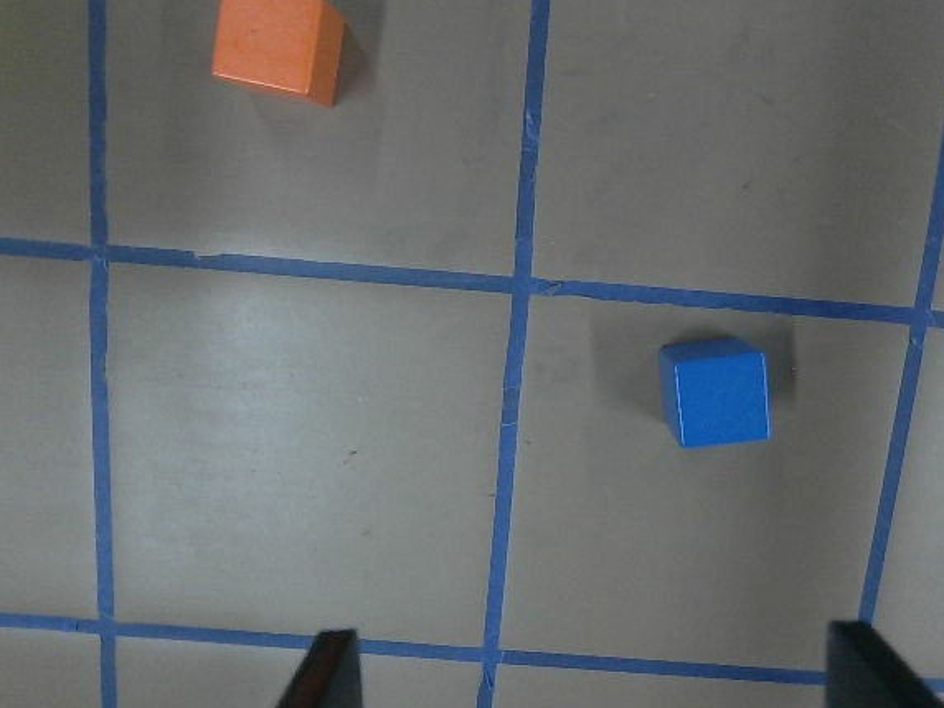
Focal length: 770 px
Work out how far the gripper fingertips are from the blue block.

0.266 metres

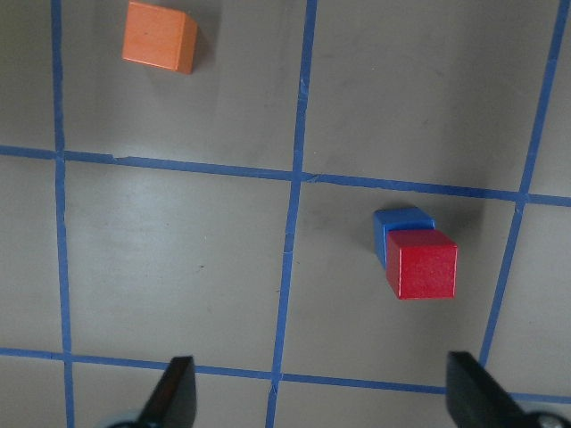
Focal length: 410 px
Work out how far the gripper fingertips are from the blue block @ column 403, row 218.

0.267 metres

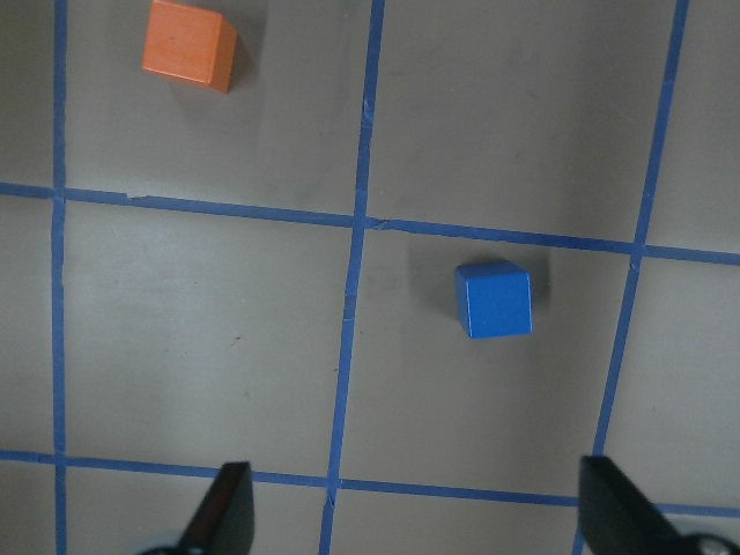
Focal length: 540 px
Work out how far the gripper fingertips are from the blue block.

0.262 metres

